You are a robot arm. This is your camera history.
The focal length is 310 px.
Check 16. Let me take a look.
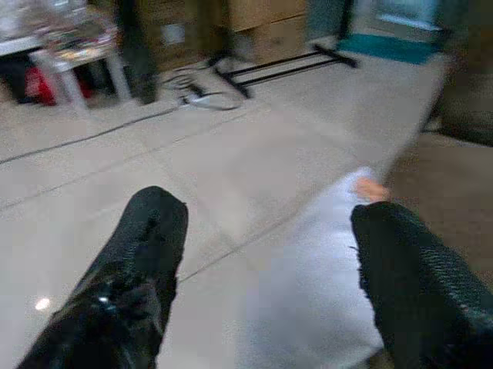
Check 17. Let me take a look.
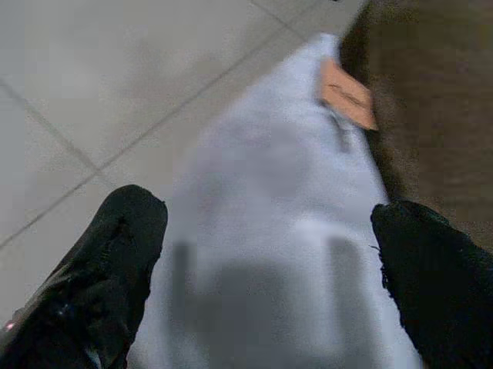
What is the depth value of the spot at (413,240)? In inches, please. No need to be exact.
3 in
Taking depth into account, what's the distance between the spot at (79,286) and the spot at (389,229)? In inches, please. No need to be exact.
3 in
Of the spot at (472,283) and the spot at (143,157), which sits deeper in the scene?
the spot at (143,157)
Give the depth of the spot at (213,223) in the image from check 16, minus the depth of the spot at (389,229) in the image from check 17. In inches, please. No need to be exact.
31 in
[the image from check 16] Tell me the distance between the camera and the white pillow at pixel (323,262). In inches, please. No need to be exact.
15 in
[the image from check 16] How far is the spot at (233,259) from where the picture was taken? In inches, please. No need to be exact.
32 in
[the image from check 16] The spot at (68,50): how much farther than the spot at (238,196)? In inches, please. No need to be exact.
9 in
